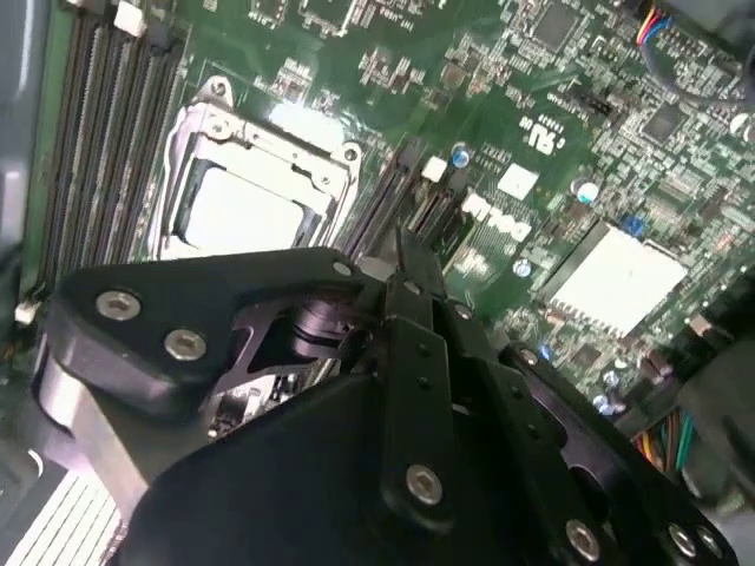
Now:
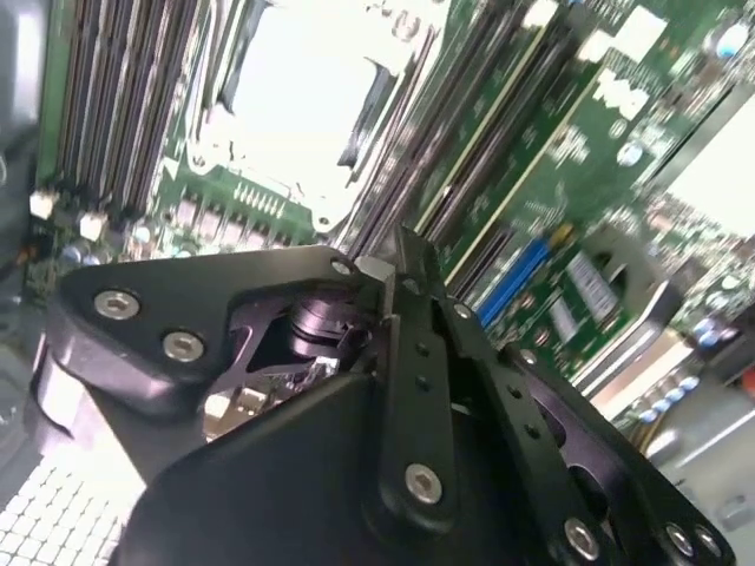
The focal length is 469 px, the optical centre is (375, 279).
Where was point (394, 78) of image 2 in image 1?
[319, 216]
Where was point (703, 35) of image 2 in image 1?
[569, 184]
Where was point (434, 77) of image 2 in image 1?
[352, 214]
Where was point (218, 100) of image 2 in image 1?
[174, 232]
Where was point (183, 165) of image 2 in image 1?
hidden
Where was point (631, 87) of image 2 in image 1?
[516, 221]
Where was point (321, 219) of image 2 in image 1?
hidden
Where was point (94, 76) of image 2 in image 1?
[70, 211]
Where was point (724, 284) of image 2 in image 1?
[616, 365]
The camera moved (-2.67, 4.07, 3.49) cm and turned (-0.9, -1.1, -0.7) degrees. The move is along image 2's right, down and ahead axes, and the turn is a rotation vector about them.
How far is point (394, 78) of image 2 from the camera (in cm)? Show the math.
Match in image 1: (319, 216)
Lens distortion: small
Without the rotation = (319, 216) rotated by (0.9, 1.1, 0.7) degrees = (329, 208)
Disparity in y = 208 − 78 = 130 px
Pixels from centre = 208 − 279 = -71 px
Depth = (focal length × move down − pixels from centre × move ahead) ÷ disparity = (469 × 4.07 − (-71) × 3.49) ÷ 130 = (1908.83 − (-247.79)) ÷ 130 = 2156.62 ÷ 130 = 16.6 cm
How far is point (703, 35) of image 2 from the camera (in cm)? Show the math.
Match in image 1: (569, 184)
Lens distortion: small
Without the rotation = (569, 184) rotated by (0.9, 1.1, 0.7) degrees = (582, 178)
Disparity in y = 178 − 35 = 143 px
Pixels from centre = 178 − 279 = -101 px
Depth = (focal length × move down − pixels from centre × move ahead) ÷ disparity = (469 × 4.07 − (-101) × 3.49) ÷ 143 = (1908.83 − (-352.49)) ÷ 143 = 2261.32 ÷ 143 = 15.8 cm
